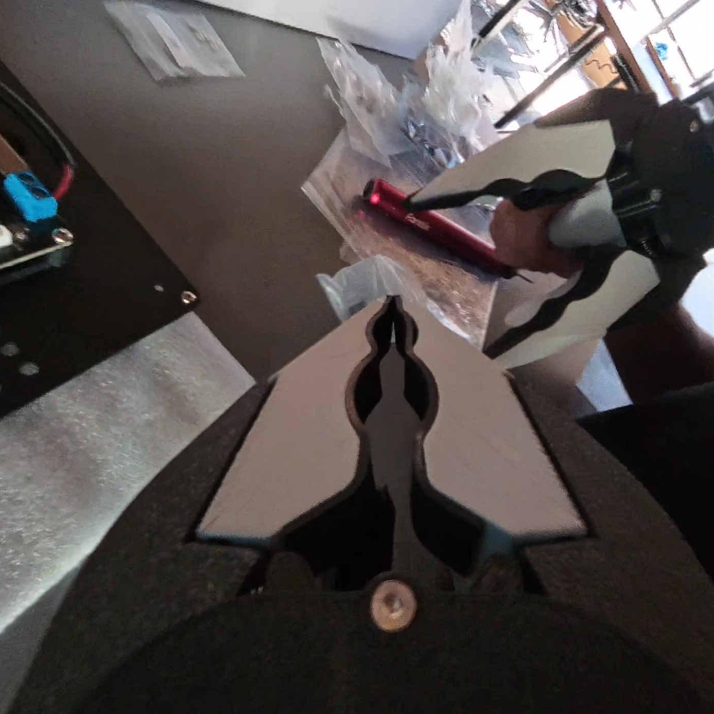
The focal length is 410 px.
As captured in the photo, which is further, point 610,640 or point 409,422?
point 409,422

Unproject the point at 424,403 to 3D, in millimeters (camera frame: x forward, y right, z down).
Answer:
(101, 17, 11)

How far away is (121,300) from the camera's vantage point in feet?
0.54

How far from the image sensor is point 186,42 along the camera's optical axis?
9.35 inches

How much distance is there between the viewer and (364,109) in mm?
314

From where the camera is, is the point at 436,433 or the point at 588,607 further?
the point at 436,433

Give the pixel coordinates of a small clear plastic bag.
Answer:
(359,279)

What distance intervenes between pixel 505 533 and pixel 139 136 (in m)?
0.23

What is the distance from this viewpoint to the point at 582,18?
3242mm

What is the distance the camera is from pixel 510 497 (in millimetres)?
68

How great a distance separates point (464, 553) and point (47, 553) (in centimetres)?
13.3

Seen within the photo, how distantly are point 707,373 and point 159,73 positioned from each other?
41.9cm

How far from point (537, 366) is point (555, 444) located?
31.0 cm

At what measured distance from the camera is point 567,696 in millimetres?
44

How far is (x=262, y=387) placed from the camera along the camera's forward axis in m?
0.10

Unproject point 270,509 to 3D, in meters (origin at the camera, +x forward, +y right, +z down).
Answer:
(0.070, -0.013, 0.025)

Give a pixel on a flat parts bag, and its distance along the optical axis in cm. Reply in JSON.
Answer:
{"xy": [174, 45], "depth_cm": 22.8}

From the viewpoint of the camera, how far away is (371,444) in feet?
0.75

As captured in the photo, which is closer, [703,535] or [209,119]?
[703,535]
